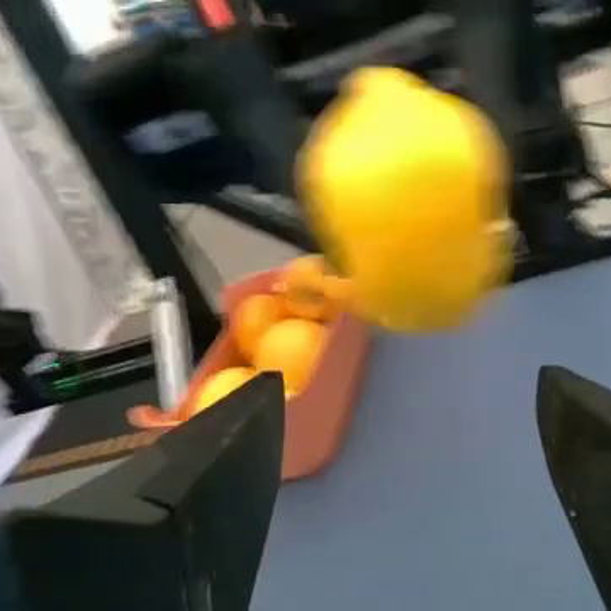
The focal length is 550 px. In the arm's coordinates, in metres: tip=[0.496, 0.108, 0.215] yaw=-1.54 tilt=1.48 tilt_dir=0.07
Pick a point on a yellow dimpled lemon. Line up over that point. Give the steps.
Yellow dimpled lemon: at (403, 168)
Where the gripper would land: below the picture
Error right in the picture: about 0.013 m
Error up in the picture: about 0.032 m
Picture right, in the arm's axes = (cos(yaw), sin(yaw)) = (cos(-1.54), sin(-1.54)) = (0.031, -1.000)
Picture up, in the arm's axes = (-sin(yaw), cos(yaw)) = (1.000, 0.031)
Move = error right * picture right + error up * picture up = 0.013 * (0.031, -1.000) + 0.032 * (1.000, 0.031) = (0.032, -0.012) m
New position = tip + move = (0.496, 0.108) + (0.032, -0.012) = (0.528, 0.096) m
Distance to move = sqrt(0.032^2 + (-0.012)^2) = 0.034 m
Lined up to begin with (within 0.02 m)? 0.034 >= 0.02, so no
